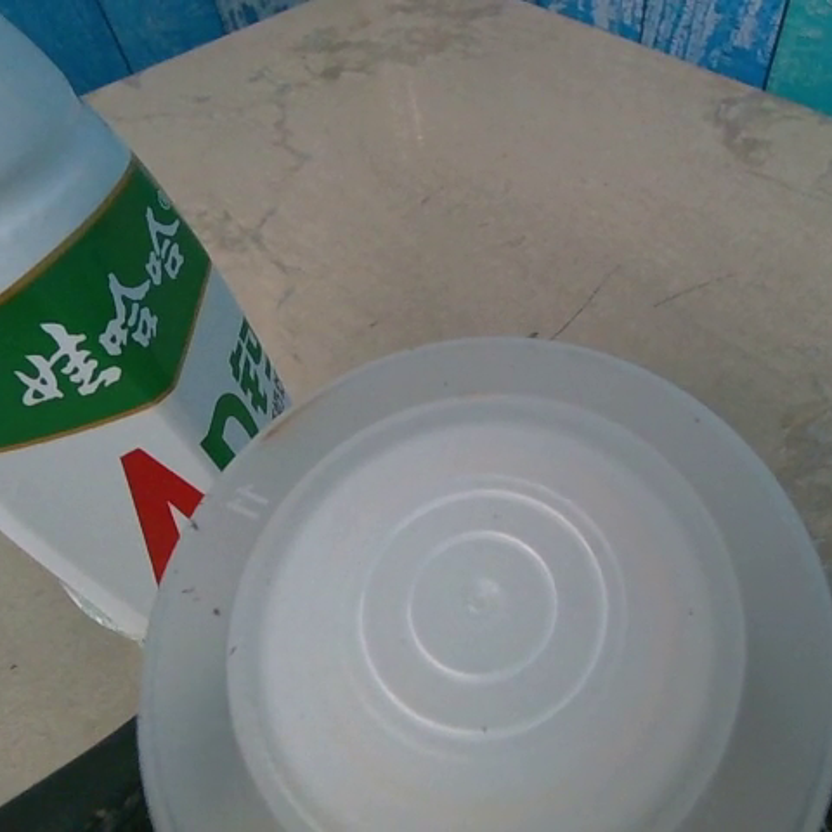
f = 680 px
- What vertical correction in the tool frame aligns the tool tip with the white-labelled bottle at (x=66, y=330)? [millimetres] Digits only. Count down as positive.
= -39
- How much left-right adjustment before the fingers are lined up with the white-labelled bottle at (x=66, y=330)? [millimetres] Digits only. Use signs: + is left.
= 63
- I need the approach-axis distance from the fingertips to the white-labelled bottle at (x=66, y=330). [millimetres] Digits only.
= 19
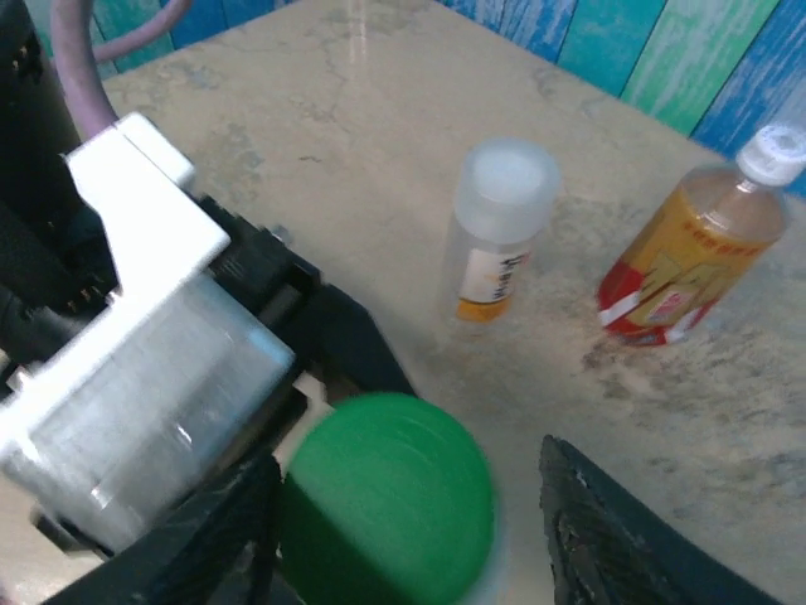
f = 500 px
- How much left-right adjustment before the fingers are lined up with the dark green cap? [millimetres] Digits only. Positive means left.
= 3
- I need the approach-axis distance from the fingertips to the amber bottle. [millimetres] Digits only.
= 217
